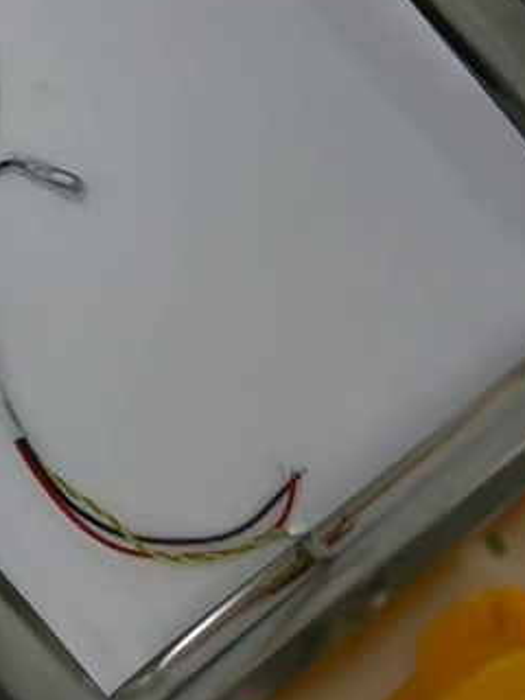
| distance from camera to the spot at (403, 189) (centimeters) | 26.3 |
| camera range to the spot at (438, 182) (centimeters) | 26.3 |
| distance the spot at (158, 191) to the spot at (316, 502) (centimeters) | 10.7 |
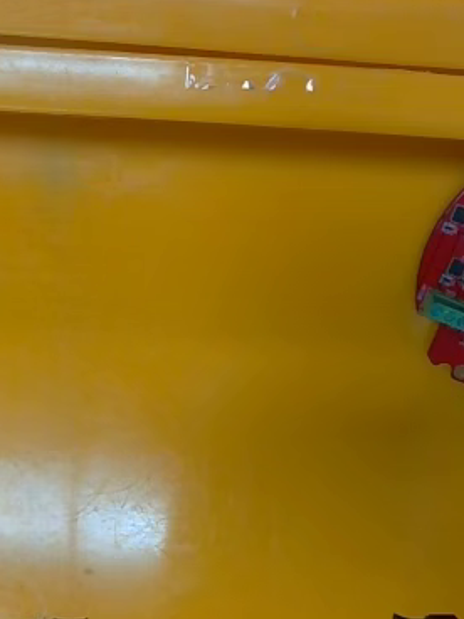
| distance from camera to the spot at (459, 17) (centimeters) | 15.8 |
| camera range to the spot at (273, 377) (centimeters) | 25.8 |
| distance the spot at (103, 476) to the spot at (459, 17) (centimeters) | 20.9 |
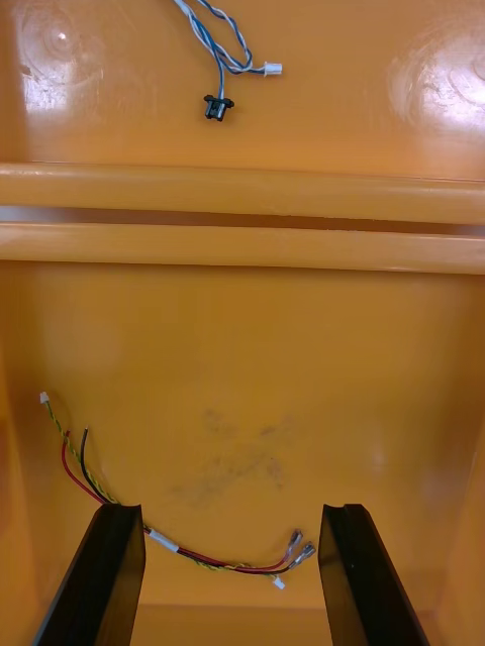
| distance from camera to the spot at (464, 540) (centimeters) | 27.7 |
| camera range to the spot at (224, 372) (centimeters) | 24.1 |
| distance the spot at (305, 172) to the spot at (224, 372) (centimeters) | 12.1 |
